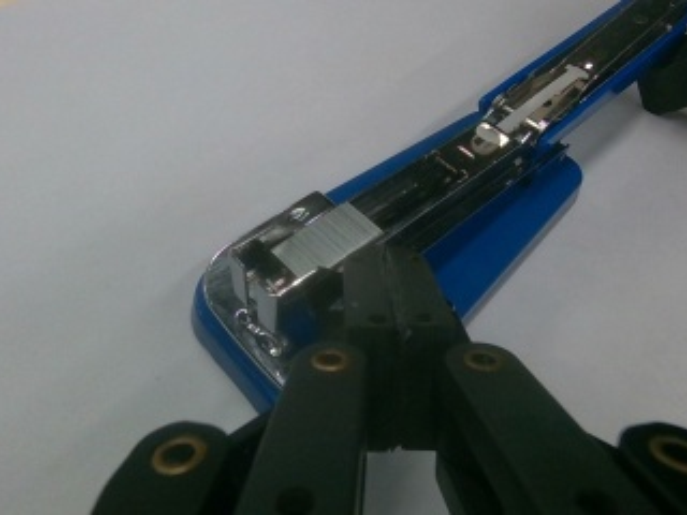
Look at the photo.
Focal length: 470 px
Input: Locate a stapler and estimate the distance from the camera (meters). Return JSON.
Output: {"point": [507, 211], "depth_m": 0.145}
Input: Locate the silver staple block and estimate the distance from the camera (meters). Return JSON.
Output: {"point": [325, 237], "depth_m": 0.098}
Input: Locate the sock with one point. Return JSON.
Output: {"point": null}
